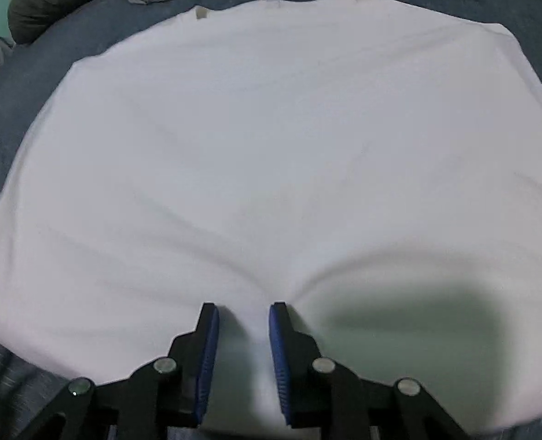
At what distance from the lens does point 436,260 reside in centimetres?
10.3

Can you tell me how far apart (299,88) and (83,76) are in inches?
9.18

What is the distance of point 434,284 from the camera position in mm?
101

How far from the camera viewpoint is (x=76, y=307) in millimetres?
118

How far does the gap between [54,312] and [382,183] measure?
184 millimetres

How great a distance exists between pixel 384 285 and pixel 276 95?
0.384ft

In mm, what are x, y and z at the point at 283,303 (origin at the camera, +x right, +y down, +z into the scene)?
(5, 34, 111)

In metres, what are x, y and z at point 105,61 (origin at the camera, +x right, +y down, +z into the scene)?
(-0.163, -0.169, 0.222)

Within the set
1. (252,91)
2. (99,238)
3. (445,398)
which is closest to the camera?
(445,398)

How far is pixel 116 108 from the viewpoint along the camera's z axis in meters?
0.18

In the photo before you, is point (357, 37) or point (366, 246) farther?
point (357, 37)

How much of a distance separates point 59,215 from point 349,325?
17.9 centimetres

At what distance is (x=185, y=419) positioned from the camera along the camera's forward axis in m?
0.06

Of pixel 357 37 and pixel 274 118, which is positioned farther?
pixel 357 37

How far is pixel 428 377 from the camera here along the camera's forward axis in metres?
0.09

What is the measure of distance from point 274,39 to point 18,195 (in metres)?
0.24

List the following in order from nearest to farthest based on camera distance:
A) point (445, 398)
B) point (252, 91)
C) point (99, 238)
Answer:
point (445, 398)
point (99, 238)
point (252, 91)

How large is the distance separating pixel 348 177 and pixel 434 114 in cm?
6.9

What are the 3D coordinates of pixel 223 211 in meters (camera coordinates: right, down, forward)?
(-0.021, -0.004, 0.127)

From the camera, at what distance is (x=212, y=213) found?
128 millimetres

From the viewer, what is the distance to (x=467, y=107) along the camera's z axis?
0.425ft

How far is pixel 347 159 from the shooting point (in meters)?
0.13
